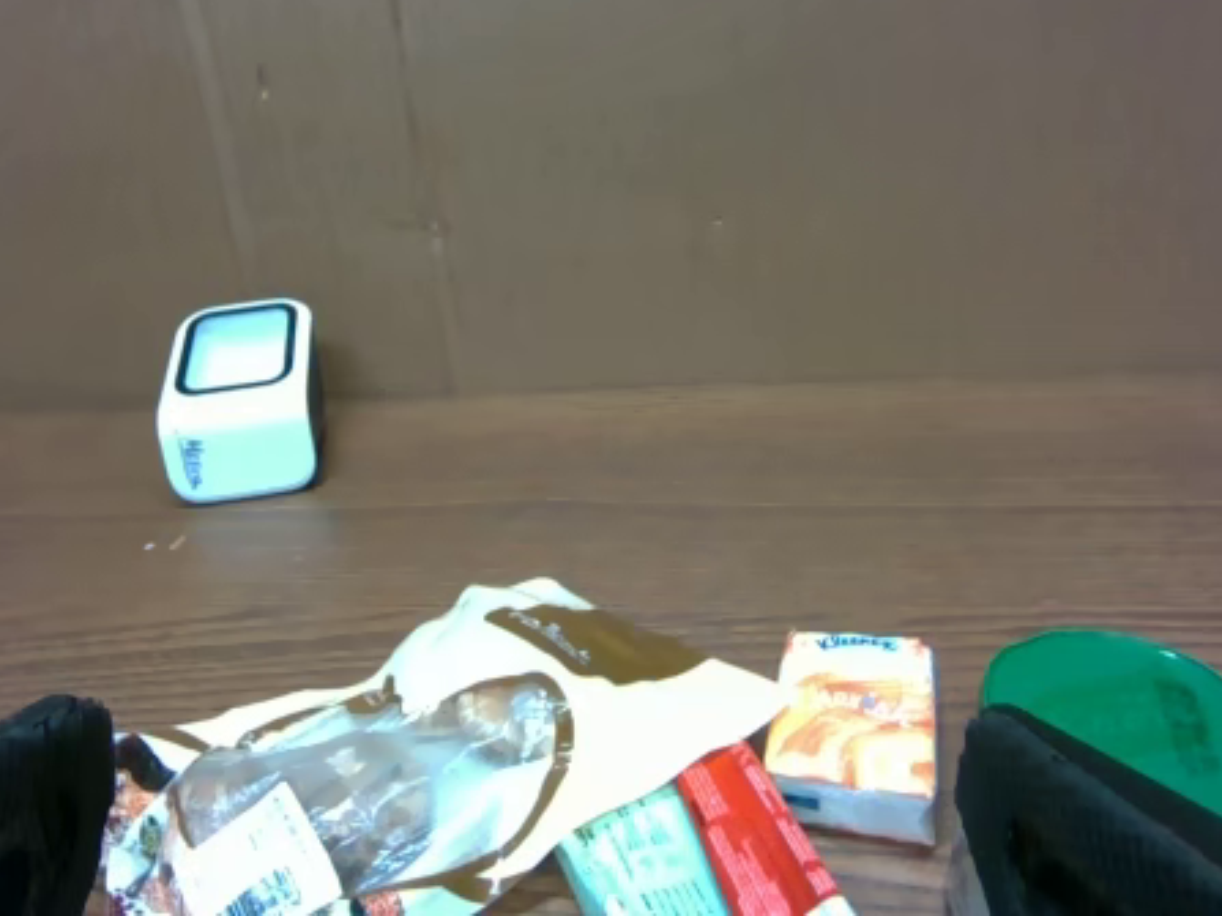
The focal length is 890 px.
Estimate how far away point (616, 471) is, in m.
0.523
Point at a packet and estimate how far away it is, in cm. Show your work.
Position in the image: (854, 728)
Opposite edges: (770, 733), (933, 741)
Apparent size = √((933 - 770)² + (741 - 733)²) = 163 px
Physical size ≈ 5.2 cm
Depth = focal length × physical size / apparent size = 890 × 5.2 / 163 = 28.4 cm
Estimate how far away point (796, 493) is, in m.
0.480
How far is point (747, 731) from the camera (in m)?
0.295
